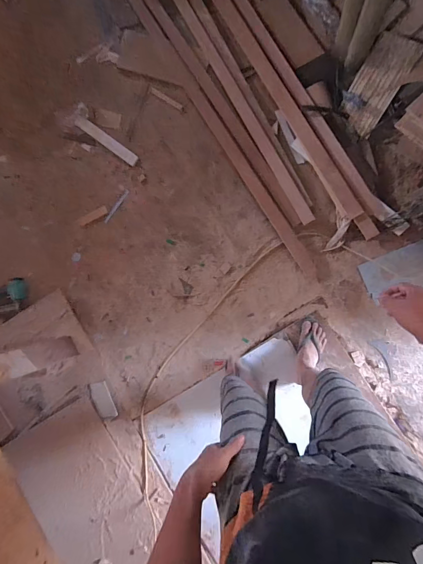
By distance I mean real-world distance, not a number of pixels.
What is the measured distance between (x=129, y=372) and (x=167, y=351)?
20.0 cm

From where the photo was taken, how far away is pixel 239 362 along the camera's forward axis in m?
1.269

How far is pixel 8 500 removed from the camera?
0.799 m

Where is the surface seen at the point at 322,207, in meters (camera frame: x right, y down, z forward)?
(0.455, -0.304, 1.283)

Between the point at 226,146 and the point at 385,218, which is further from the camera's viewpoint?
the point at 226,146

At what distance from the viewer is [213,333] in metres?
1.342

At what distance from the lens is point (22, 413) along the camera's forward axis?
4.645 ft

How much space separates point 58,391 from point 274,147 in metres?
1.453

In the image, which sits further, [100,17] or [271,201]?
[100,17]

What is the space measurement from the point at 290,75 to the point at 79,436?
1.836 metres

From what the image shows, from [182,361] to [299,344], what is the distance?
1.654 feet

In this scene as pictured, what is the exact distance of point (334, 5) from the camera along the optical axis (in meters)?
1.261

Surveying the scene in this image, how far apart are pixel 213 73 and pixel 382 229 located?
3.291 ft

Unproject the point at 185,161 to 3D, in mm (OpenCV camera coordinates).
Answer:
(-121, -556, 1444)

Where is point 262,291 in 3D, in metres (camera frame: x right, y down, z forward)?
(0.218, 0.041, 1.332)

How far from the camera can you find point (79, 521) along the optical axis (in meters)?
1.358

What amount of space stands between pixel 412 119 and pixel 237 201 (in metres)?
0.689

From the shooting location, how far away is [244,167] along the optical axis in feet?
4.505

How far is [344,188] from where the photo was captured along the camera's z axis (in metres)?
1.228

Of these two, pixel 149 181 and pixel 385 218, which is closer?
pixel 385 218

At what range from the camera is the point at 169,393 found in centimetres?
136.0
